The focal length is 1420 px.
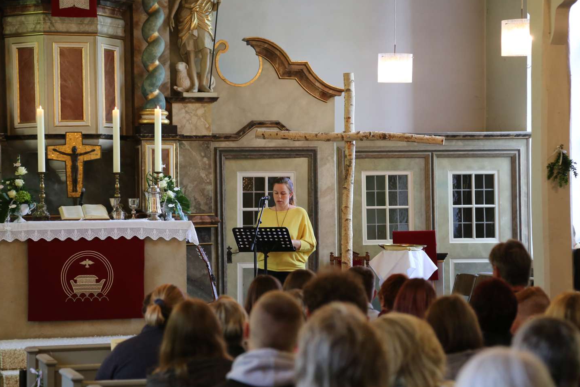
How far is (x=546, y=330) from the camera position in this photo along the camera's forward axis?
158 inches

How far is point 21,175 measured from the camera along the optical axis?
13.6 meters

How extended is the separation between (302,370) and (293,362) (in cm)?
111

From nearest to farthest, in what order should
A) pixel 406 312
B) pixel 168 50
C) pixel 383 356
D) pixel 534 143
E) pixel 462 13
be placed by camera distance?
pixel 383 356 < pixel 406 312 < pixel 534 143 < pixel 168 50 < pixel 462 13

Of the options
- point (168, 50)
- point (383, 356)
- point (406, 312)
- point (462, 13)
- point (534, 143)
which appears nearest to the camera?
point (383, 356)

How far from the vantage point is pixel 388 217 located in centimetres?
1849

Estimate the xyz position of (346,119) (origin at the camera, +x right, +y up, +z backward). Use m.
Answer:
(0.52, 0.69, -13.23)

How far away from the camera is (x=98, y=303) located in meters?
12.5

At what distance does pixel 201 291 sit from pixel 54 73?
2.87 metres

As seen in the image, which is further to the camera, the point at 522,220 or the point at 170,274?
the point at 522,220

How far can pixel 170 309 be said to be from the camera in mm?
6974

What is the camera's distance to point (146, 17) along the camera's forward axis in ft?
53.4

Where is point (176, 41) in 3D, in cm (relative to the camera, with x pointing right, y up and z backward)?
(-135, 181, -1687)

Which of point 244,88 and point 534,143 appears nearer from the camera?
point 534,143

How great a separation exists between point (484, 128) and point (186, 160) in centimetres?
606

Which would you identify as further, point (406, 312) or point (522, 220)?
point (522, 220)

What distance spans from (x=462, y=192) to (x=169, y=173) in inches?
183

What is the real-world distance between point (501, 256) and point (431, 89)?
12.6 metres

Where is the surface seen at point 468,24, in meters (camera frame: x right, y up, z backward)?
(2.60, 2.47, -20.73)

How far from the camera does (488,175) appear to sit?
736 inches

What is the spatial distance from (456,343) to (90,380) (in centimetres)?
271

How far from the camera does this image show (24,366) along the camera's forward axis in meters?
11.7

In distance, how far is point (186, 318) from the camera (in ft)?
17.1
